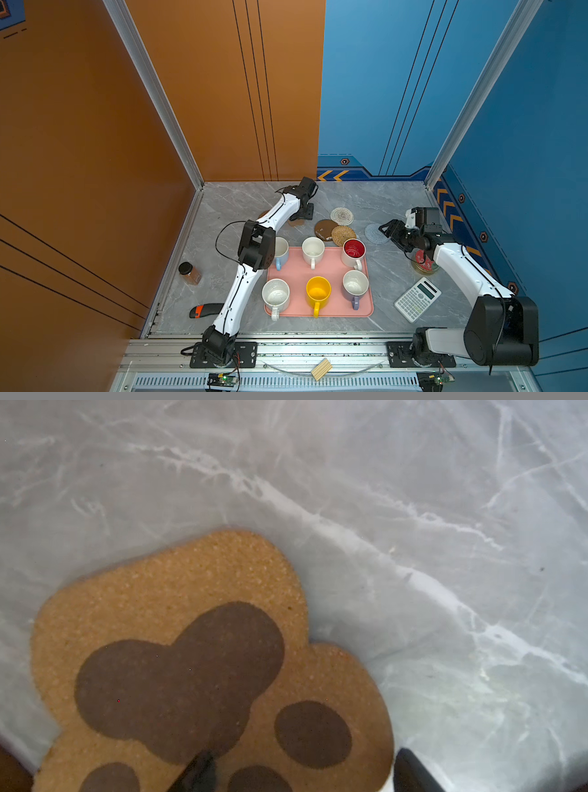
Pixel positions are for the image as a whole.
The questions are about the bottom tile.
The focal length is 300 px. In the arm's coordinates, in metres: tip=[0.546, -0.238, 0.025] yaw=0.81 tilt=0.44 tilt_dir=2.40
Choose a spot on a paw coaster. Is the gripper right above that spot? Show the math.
Paw coaster: pixel (172, 610)
Where the gripper would land: (302, 766)
Gap right in the picture ≈ -0.041 m
Gap up in the picture ≈ 0.046 m
Picture right, in the arm's axes = (cos(yaw), sin(yaw)) = (cos(0.81), sin(0.81)) = (0.689, 0.724)
Picture up, in the arm's axes = (-sin(yaw), cos(yaw)) = (-0.724, 0.689)
Move = gap right × picture right + gap up × picture up = -0.041 × (0.689, 0.724) + 0.046 × (-0.724, 0.689) = (-0.062, 0.002) m
Goal = tip + move = (0.546, -0.238) + (-0.062, 0.002) = (0.484, -0.236) m
Length of the move = √((-0.062)² + 0.002²) = 0.062 m
Lined up (within 0.02 m)? 0.062 ≥ 0.02, so no
